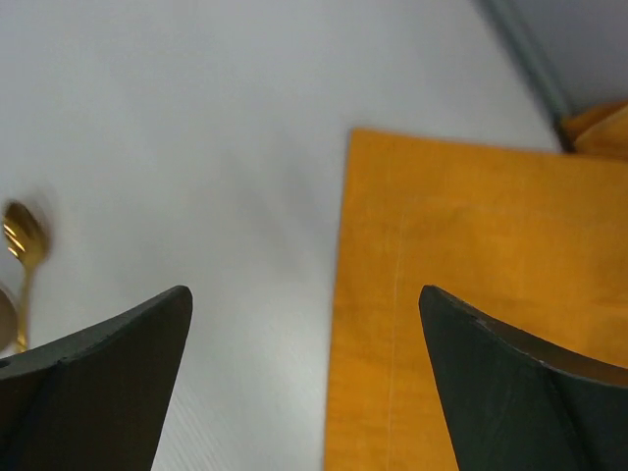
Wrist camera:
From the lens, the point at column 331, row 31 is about 0.270 metres away.
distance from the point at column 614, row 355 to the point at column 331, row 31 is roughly 0.309 metres
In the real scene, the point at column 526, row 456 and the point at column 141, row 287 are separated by 0.273 metres, point to point.
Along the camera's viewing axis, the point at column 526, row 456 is 0.077 metres out.
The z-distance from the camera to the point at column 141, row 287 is 0.288 metres.
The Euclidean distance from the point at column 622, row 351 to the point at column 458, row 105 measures 0.213 metres.
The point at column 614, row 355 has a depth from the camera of 0.274 metres.
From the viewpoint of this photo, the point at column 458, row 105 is 0.270 metres away.
